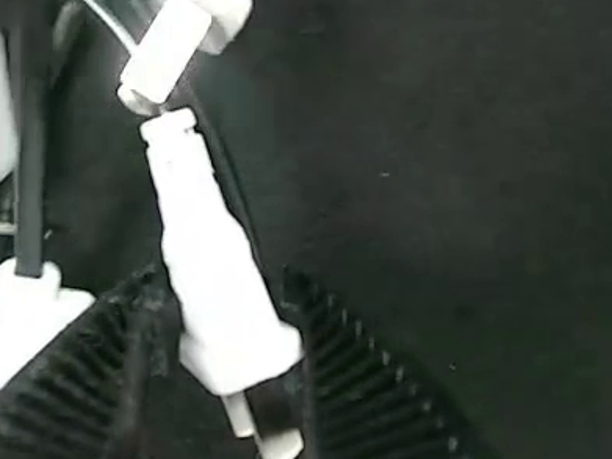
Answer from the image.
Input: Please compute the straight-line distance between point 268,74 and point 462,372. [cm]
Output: approximately 9.2 centimetres
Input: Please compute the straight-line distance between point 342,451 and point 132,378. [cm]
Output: approximately 3.2 centimetres
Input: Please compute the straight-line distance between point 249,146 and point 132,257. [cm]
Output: approximately 3.7 centimetres
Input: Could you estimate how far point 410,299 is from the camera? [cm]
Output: approximately 17.7 centimetres
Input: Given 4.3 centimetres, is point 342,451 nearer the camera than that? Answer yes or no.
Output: no
